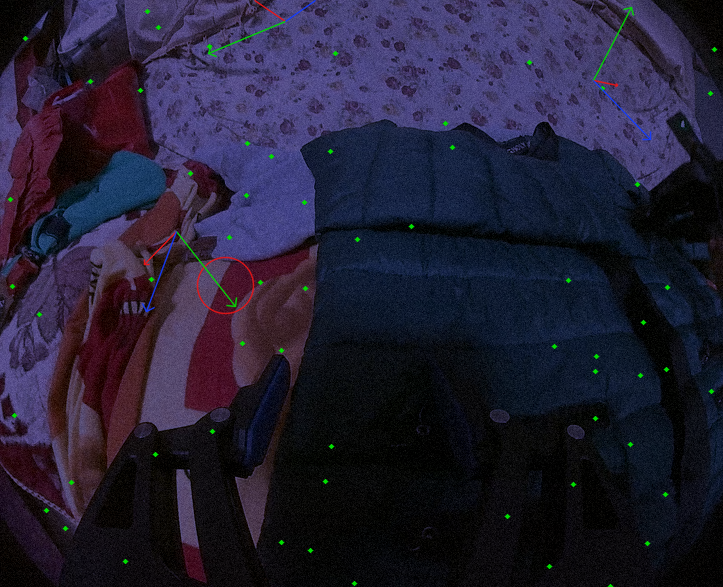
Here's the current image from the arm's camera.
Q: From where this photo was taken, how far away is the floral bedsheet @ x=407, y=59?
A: I'd estimate 32.7 centimetres.
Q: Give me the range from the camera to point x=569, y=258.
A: Its depth is about 16.3 centimetres.
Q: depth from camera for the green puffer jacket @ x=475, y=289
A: Looks like 14.5 centimetres.
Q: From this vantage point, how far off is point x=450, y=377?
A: About 9.3 centimetres.
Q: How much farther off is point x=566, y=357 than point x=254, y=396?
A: It's 2.4 centimetres farther away.
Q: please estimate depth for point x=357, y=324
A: 12.8 centimetres.
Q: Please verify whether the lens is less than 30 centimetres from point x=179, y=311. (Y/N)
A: Y.
